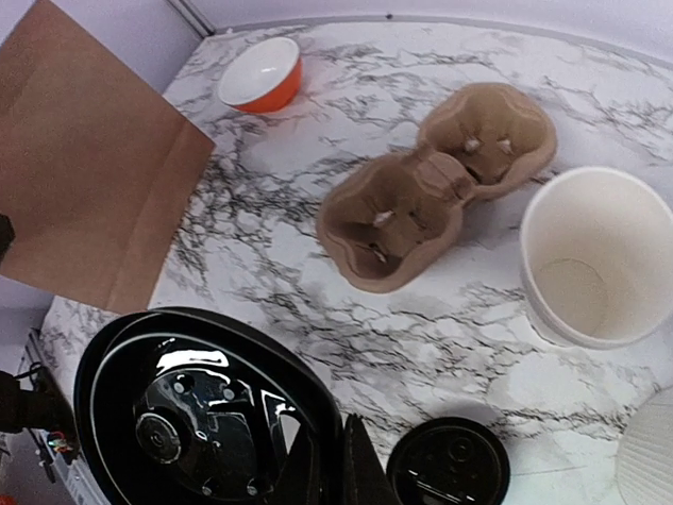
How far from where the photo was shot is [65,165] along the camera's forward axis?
0.962 ft

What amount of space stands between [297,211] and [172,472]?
301mm

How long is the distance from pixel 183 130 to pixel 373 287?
1.070ft

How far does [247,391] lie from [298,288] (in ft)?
0.81

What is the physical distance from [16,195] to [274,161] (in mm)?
287

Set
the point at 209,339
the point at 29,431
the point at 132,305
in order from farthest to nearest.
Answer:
the point at 29,431 → the point at 132,305 → the point at 209,339

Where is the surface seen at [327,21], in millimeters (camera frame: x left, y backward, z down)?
(11, -500, -363)

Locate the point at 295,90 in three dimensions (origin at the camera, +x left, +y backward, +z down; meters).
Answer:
(0.050, -0.422, -0.199)

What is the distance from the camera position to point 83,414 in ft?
0.31

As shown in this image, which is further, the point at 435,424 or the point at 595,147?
the point at 595,147

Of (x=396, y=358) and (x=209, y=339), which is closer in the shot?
(x=209, y=339)

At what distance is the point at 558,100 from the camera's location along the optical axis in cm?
30.1

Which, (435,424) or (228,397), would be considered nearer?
(228,397)

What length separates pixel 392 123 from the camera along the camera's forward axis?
0.37 metres

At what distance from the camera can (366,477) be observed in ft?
0.21

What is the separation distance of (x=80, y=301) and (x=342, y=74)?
41.3 centimetres

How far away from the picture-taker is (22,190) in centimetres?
25.7

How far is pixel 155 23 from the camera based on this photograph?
1.906 feet

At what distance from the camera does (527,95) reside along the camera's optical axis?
0.32 meters

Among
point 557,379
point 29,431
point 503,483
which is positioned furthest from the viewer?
point 29,431

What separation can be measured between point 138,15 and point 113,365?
0.74 meters

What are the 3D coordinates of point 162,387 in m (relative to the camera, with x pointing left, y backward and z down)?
(0.054, -0.101, 0.042)

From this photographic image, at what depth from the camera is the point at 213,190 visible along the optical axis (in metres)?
0.44
